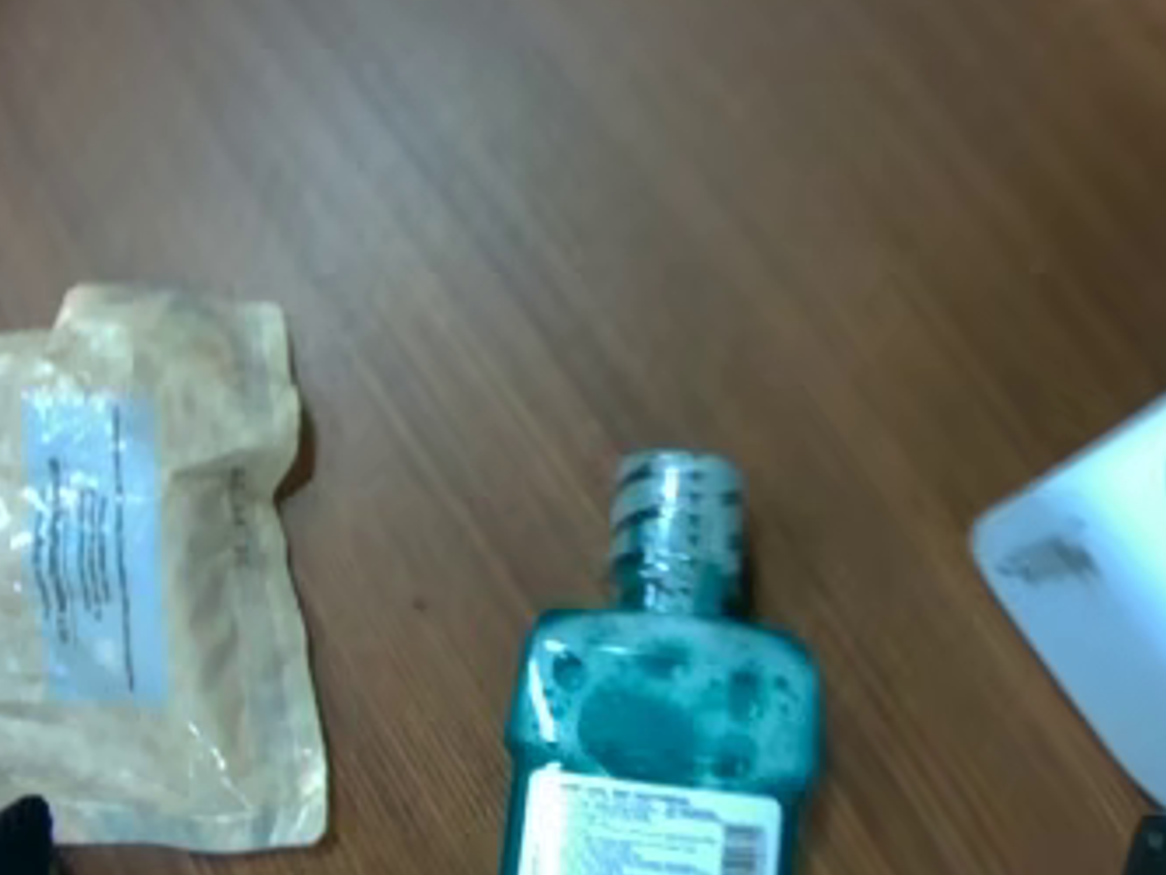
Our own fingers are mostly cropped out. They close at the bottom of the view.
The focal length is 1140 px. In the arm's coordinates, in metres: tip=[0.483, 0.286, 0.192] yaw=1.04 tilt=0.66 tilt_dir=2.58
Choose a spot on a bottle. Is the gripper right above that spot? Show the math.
Bottle: pixel (663, 733)
Going straight down, the gripper lands at: (556, 777)
Error right in the picture: about 0.023 m
Error up in the picture: about 0.010 m
Picture right, in the arm's axes = (cos(yaw), sin(yaw)) = (cos(1.04), sin(1.04)) = (0.506, 0.862)
Picture up, in the arm's axes = (-sin(yaw), cos(yaw)) = (-0.862, 0.506)
Move = error right * picture right + error up * picture up = 0.023 * (0.506, 0.862) + 0.010 * (-0.862, 0.506) = (0.003, 0.025) m
Goal = tip + move = (0.483, 0.286) + (0.003, 0.025) = (0.486, 0.311) m
Length of the move = sqrt(0.003^2 + 0.025^2) = 0.025 m
Lined up (within 0.02 m)? 0.025 >= 0.02, so no
